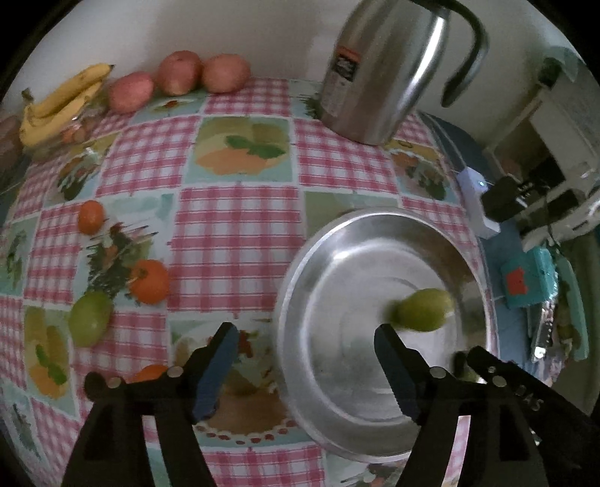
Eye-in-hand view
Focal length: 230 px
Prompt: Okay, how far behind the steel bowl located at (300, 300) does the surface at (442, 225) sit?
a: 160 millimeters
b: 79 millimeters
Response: b

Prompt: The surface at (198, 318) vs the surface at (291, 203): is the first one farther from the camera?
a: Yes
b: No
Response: b

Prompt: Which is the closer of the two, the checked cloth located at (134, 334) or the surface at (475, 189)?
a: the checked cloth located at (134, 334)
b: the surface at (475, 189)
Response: a

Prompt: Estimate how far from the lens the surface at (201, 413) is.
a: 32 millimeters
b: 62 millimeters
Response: b

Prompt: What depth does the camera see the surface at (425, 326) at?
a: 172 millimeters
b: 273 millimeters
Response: a

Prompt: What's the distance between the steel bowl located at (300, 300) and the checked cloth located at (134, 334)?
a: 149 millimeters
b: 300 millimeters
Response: a

